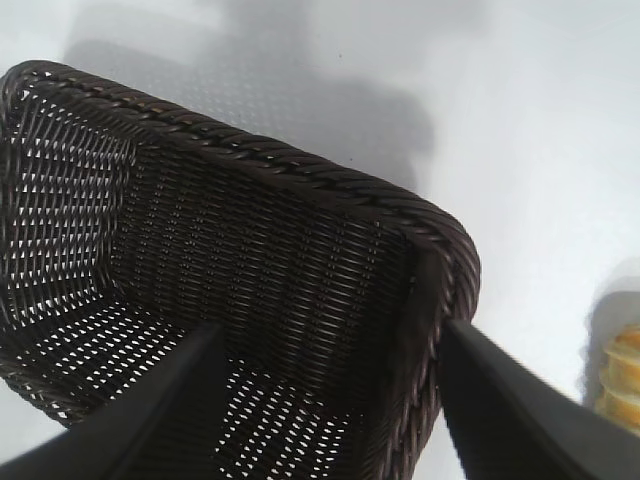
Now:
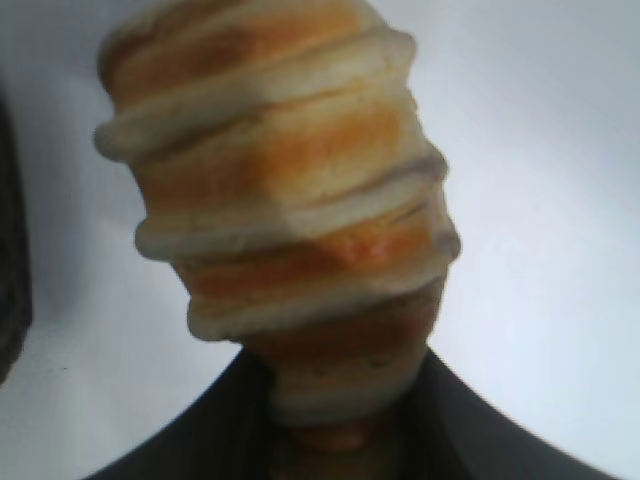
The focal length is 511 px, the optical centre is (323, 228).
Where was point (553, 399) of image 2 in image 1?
out of view
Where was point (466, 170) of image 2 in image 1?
out of view
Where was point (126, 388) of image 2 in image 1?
out of view
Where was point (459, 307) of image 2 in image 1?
out of view
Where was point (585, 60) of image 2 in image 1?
out of view
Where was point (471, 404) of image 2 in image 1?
on the gripper
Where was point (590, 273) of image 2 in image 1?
out of view
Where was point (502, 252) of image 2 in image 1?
out of view
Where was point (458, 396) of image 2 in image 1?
on the gripper
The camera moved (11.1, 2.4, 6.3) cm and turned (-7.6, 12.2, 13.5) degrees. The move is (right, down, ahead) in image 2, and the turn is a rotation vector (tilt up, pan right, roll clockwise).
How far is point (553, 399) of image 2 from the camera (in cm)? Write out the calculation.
In image 1: out of view, so can't triangulate
Depth by eye ≈ 28.8 cm
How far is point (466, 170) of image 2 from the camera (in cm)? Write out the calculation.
In image 1: out of view, so can't triangulate
Depth by eye ≈ 26.8 cm
